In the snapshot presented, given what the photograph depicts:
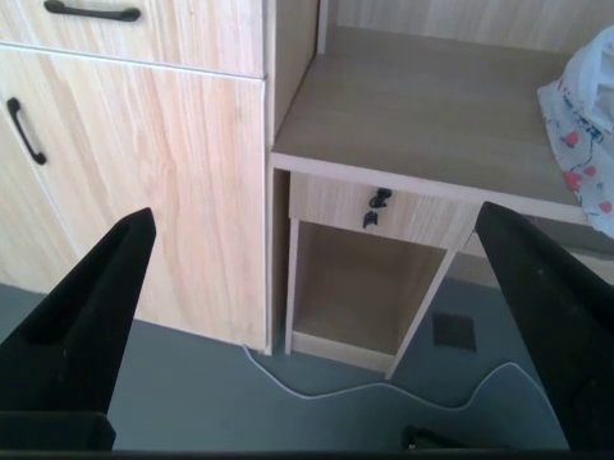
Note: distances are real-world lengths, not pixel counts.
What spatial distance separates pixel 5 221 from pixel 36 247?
0.278ft

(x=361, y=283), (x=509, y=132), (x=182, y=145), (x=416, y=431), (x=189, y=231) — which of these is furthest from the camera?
(x=361, y=283)

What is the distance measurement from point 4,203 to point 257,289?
0.55m

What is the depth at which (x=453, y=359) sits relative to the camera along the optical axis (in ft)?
3.67

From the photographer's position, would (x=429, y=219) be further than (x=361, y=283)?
No

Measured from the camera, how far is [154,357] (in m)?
1.06

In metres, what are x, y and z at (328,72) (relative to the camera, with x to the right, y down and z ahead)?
(0.036, -0.282, 0.765)

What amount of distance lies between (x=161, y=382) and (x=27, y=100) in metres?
0.72

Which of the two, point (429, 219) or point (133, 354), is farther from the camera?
point (133, 354)

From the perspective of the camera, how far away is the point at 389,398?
1046 mm

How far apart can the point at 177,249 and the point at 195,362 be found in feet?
1.30

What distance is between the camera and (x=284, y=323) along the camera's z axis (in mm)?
1070

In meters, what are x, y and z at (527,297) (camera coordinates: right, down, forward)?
(0.054, 0.017, 0.108)

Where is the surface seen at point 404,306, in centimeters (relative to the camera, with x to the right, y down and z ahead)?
(22.8, 18.2, 100.9)

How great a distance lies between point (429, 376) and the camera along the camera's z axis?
42.69 inches

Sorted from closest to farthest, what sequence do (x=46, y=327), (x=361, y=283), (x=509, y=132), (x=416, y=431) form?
(x=46, y=327) < (x=509, y=132) < (x=416, y=431) < (x=361, y=283)

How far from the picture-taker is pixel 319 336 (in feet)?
3.37

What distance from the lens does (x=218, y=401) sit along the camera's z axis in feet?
3.31

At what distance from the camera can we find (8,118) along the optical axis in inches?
25.17

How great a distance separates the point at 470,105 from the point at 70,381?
75.6 centimetres

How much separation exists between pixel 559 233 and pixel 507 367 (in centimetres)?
58.7

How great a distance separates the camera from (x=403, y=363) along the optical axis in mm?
1101
